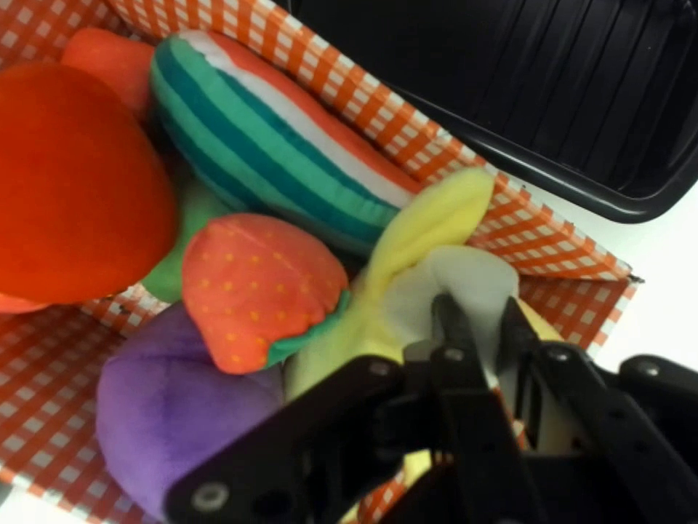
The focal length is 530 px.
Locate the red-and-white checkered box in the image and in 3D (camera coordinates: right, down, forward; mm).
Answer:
(350, 88), at (1, -61, 189)

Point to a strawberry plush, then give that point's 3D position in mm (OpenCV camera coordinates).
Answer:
[255, 283], at (-29, 7, 170)

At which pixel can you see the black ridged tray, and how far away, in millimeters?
(560,88), 291 millimeters

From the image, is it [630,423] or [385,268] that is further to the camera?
[385,268]

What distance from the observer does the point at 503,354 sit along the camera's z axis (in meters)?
0.148

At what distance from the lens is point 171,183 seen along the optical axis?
200 mm

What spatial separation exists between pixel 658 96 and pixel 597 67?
0.040 m

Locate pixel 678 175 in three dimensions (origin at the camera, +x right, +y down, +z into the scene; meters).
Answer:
(0.174, -0.046, 0.275)

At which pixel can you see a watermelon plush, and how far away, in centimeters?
(277, 145), 18.3 centimeters

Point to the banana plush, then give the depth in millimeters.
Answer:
[343, 335], 182 millimeters

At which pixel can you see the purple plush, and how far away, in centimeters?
[179,407], 17.4 centimeters

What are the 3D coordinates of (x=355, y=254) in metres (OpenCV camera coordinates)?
(0.003, -0.003, 0.207)

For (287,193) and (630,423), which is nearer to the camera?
(630,423)

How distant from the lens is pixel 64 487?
188mm

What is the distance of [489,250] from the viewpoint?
25.0 cm

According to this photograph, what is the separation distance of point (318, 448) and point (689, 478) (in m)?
0.060

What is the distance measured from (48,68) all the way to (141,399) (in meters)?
0.108

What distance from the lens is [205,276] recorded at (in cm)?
17.2

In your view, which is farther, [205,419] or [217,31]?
[217,31]

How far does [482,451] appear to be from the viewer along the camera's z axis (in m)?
0.086

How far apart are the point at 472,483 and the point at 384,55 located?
246mm

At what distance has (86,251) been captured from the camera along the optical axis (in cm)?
16.6

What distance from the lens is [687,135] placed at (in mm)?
278
